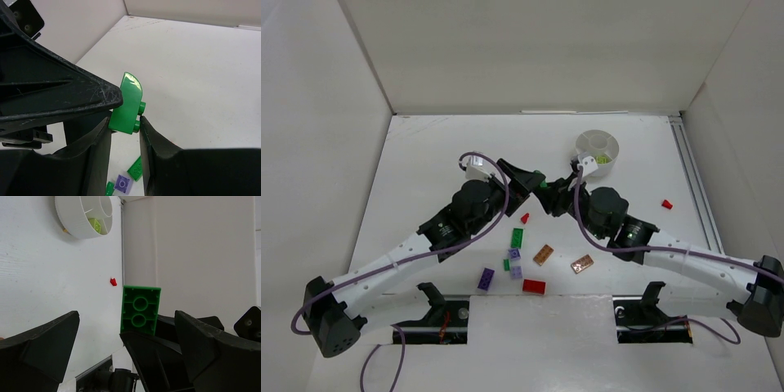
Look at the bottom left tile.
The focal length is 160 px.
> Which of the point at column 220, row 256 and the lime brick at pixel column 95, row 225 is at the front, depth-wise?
lime brick at pixel column 95, row 225
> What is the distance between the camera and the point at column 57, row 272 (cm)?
40.9
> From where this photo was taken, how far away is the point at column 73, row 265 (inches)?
18.3
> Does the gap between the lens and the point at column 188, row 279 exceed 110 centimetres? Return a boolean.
False
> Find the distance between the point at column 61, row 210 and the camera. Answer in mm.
382
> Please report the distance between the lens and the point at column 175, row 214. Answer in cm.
75.4
